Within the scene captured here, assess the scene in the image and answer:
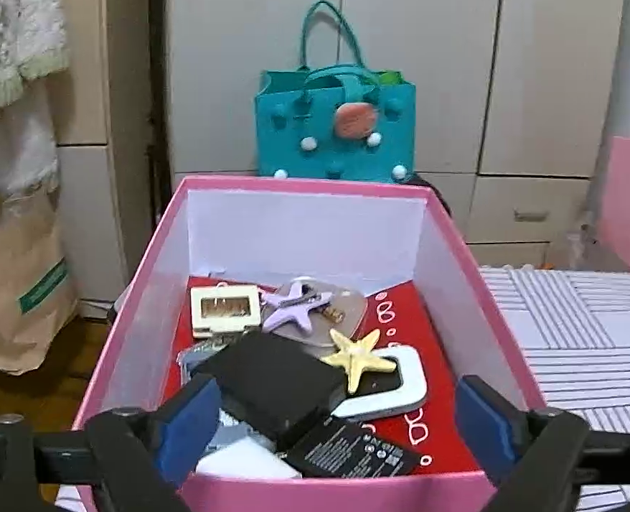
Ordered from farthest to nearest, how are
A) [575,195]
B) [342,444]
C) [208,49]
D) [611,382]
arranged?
[575,195] → [208,49] → [611,382] → [342,444]

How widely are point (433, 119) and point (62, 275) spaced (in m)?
0.944

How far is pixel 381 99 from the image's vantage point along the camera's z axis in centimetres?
96.6

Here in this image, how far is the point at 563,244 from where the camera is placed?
132.8cm

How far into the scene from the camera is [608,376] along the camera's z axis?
1.337ft

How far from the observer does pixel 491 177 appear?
1.277 m

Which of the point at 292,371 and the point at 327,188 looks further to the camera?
the point at 327,188

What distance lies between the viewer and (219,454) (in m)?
0.282

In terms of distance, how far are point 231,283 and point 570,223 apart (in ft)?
3.967

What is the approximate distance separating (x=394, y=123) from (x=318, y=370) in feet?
2.467

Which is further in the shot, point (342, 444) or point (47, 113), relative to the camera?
point (47, 113)

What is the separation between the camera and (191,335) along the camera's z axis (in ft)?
1.315

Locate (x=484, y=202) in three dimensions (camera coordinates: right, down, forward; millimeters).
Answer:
(429, -135, 1309)

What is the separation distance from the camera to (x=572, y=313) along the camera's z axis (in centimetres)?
49.2

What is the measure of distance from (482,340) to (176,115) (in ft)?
3.126

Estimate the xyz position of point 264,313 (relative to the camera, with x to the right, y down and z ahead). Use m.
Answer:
(-0.039, 0.044, 0.407)

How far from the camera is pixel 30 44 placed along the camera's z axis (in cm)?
93.1
